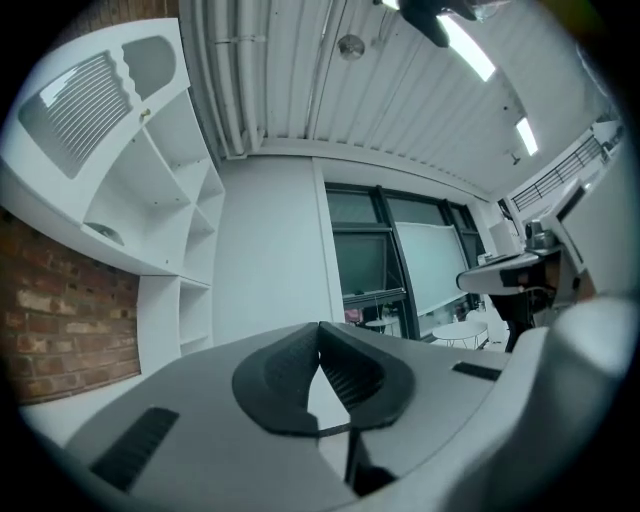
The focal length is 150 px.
camera to the spot at (391, 303) distance pls
The spot at (391, 303) sits about 155 cm away.
Tell me how far into the scene the spot at (451, 219) sits, measured from the camera.
The spot at (451, 219) sits about 221 cm away.
Please compare the spot at (201, 139) and the spot at (358, 200) and say which is nearer to the camera.
The spot at (201, 139) is nearer.
Is the spot at (266, 209) more distant from the camera than 290 cm? Yes or no?
No
I'd like the distance from the camera to the spot at (338, 241).
Somewhere near 162 cm.
Checking: how far is the spot at (416, 197) from my camera right now?
221 cm.
Please compute the straight-line distance between the spot at (451, 219) and the spot at (391, 303).
About 213 cm apart.
